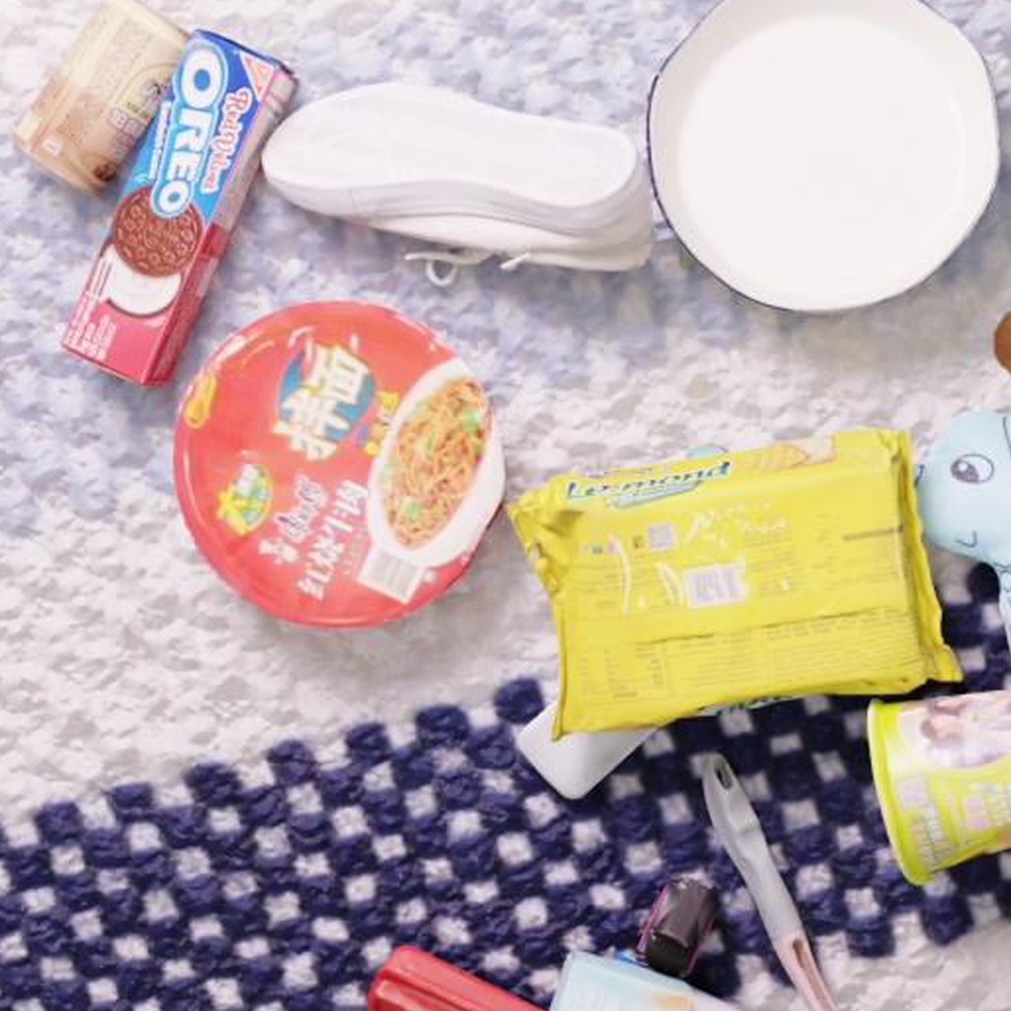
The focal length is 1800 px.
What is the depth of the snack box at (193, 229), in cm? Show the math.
Edges: (248, 47), (108, 371)
Physical size ≈ 21.0 cm
Size in the image = √((248 − 108)² + (371 − 47)²) = 353 px
Distance = focal length × physical size / size in the image = 1800 × 21.0 / 353 = 107.1 cm
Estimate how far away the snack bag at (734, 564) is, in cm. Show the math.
Edges: (550, 613), (927, 555)
Physical size ≈ 22.2 cm
Size in the image = √((927 − 550)² + (613 − 555)²) = 381 px
Distance = focal length × physical size / size in the image = 1800 × 22.2 / 381 = 104.9 cm
